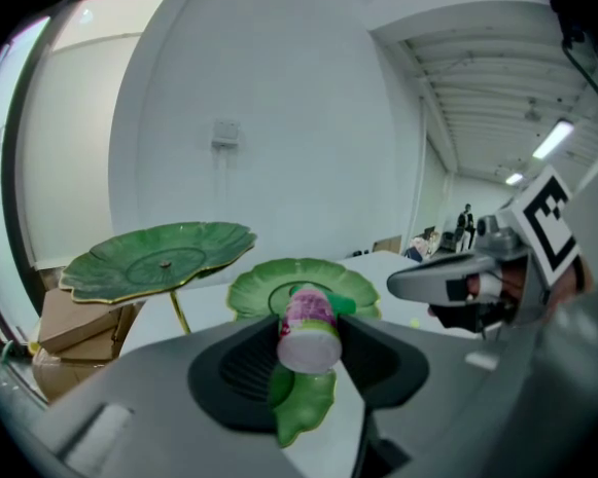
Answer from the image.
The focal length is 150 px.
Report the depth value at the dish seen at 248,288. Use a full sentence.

The distance between the lens and the dish seen at 248,288 is 214 millimeters.

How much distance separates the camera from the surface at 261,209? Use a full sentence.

From the viewpoint of this photo, the surface at 261,209 is 584 millimeters away.

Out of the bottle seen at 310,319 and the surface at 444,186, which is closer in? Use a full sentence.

Comparing the bottle seen at 310,319 and the surface at 444,186, the smaller distance from the camera belongs to the bottle seen at 310,319.

